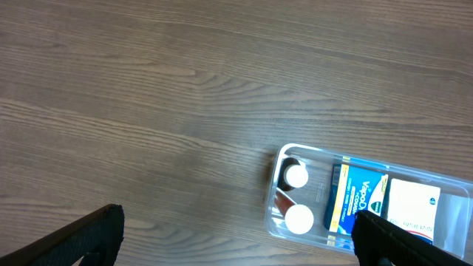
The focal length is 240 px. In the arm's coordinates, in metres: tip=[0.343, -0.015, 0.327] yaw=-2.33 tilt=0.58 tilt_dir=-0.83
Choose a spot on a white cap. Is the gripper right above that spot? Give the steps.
White cap: pixel (299, 216)
Where the gripper would land: (228, 175)
Offset right in the picture ≈ 0.084 m
Offset up in the picture ≈ -0.042 m
Picture right, in the arm's axes = (cos(yaw), sin(yaw)) = (cos(-2.33), sin(-2.33)) = (-0.688, -0.725)
Picture up, in the arm's axes = (-sin(yaw), cos(yaw)) = (0.725, -0.688)
Move = offset right · picture right + offset up · picture up = 0.084 · (-0.688, -0.725) + (-0.042) · (0.725, -0.688) = (-0.088, -0.032) m
New position = tip + move = (0.343, -0.015) + (-0.088, -0.032) = (0.255, -0.047) m
Distance to move = √((-0.088)² + (-0.032)²) = 0.094 m
Lined up (within 0.02 m)? 0.094 ≥ 0.02, so no
